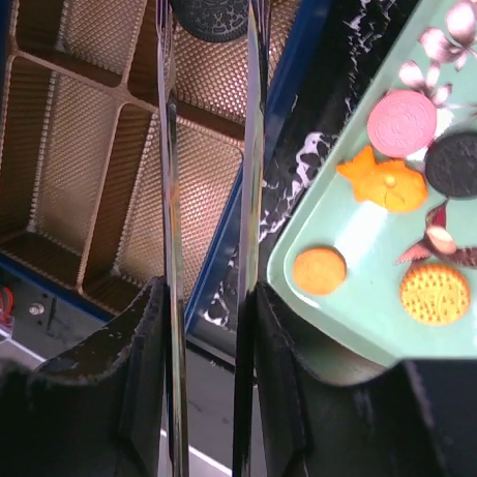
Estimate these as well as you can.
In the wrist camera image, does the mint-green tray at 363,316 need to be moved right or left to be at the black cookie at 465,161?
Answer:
right
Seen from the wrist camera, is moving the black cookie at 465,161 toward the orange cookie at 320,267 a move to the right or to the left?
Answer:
left
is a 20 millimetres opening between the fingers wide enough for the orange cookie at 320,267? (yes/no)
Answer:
no
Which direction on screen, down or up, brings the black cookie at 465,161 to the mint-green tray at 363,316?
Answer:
down
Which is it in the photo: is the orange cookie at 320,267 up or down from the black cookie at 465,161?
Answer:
down
